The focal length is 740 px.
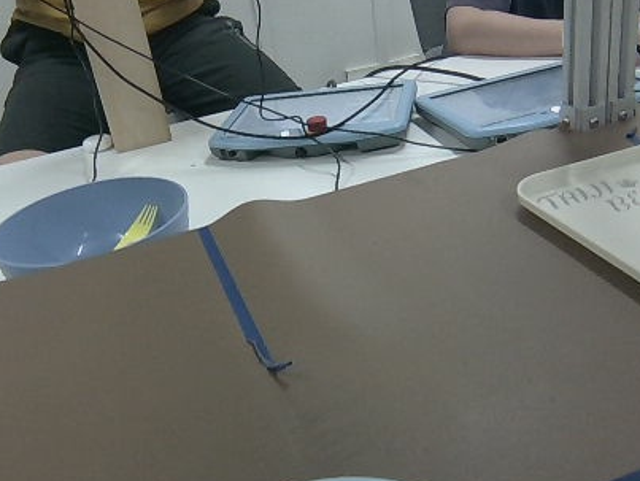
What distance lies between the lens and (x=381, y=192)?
66.3 centimetres

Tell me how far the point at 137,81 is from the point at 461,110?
499 mm

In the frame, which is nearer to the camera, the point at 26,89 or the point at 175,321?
the point at 175,321

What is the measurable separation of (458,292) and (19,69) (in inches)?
48.73

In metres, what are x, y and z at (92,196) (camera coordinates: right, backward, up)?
(-0.248, -0.805, 0.049)

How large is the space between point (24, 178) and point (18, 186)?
3.6 cm

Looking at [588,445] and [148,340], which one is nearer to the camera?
[588,445]

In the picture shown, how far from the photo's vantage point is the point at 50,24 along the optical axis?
57.82 inches

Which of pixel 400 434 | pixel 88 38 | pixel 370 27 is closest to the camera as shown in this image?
pixel 400 434

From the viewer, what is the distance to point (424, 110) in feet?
3.585

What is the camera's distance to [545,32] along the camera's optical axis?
4.232 ft

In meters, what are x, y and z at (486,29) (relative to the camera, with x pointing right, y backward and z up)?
(0.303, -1.364, 0.384)

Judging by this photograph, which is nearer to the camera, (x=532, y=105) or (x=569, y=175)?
(x=569, y=175)

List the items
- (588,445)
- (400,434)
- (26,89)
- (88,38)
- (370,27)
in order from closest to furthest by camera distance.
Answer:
1. (588,445)
2. (400,434)
3. (88,38)
4. (26,89)
5. (370,27)

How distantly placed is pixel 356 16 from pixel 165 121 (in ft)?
5.022

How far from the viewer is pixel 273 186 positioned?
3.192 ft

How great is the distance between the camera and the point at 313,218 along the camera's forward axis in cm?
63.6

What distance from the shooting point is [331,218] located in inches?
24.86

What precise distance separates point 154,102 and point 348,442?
0.893m

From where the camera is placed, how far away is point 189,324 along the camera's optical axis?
1.682 ft

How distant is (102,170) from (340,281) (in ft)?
2.293

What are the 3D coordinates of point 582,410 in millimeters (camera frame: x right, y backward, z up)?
(137, -385, -89)

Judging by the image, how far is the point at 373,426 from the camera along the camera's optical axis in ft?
1.302
